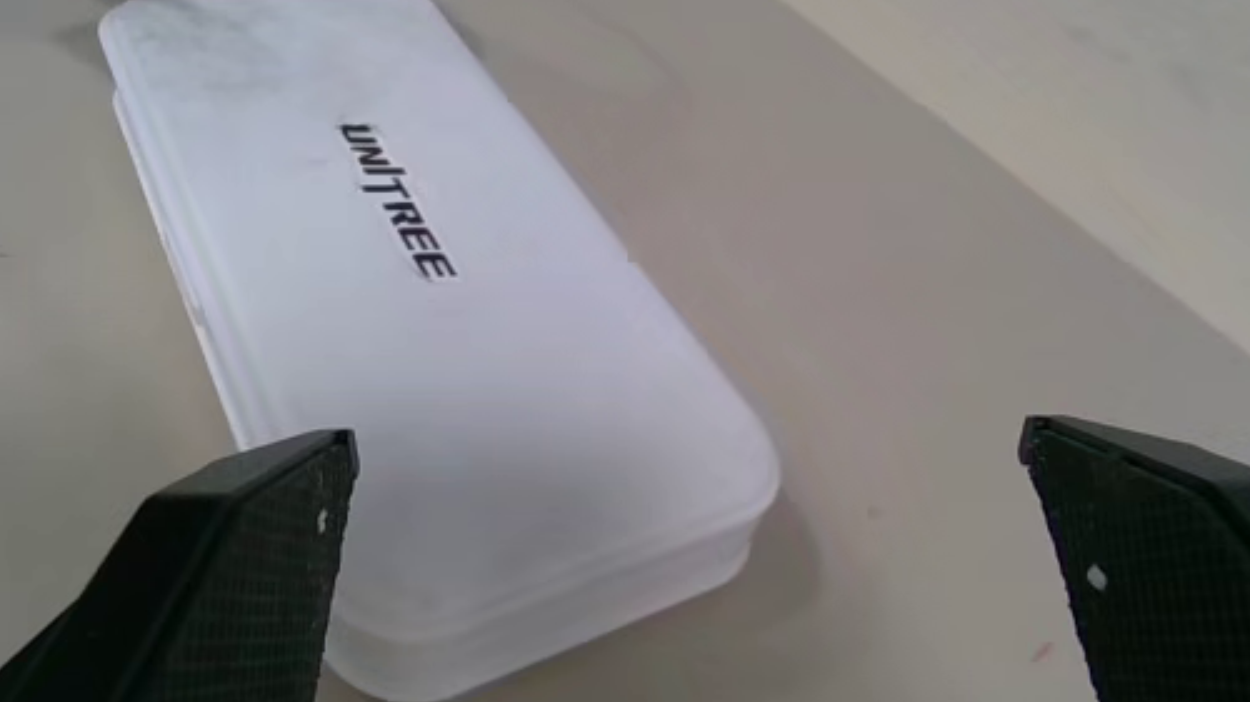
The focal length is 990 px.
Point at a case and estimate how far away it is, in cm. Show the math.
Position in the image: (443, 318)
Endpoints: (214, 381), (602, 220)
Span in the image = √((602 - 214)² + (381 - 220)²) = 420 px
Actual span ≈ 8.5 cm
Distance = focal length × actual span / span in the image = 990 × 8.5 / 420 = 20.0 cm
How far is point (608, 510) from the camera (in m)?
0.160
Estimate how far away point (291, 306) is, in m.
0.181
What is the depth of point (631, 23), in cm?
33.7
